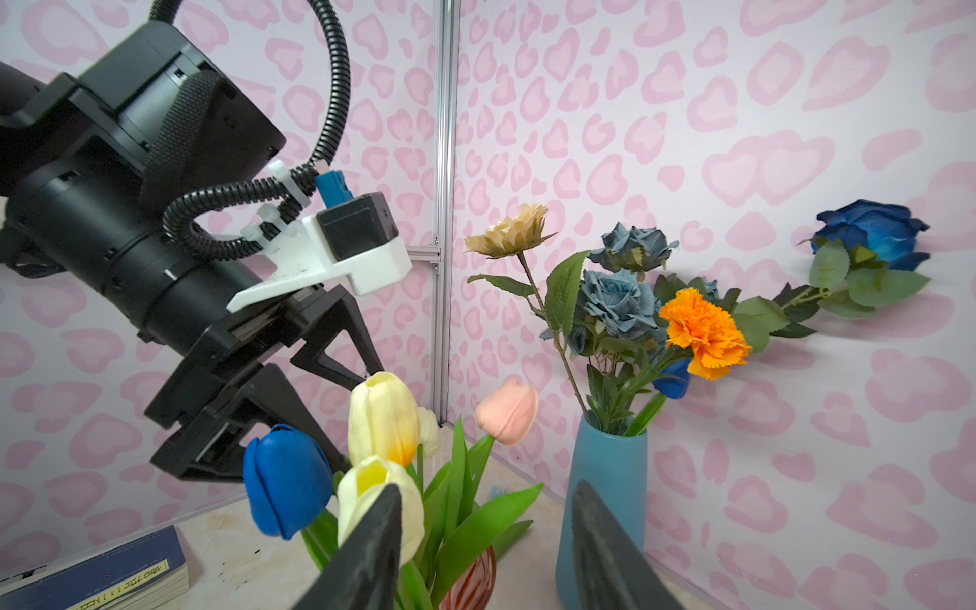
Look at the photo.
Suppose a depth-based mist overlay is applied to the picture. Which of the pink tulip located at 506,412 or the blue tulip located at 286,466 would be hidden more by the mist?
the pink tulip
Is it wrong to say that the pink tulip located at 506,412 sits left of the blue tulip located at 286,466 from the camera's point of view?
yes
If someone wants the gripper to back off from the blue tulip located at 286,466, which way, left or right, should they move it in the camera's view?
right
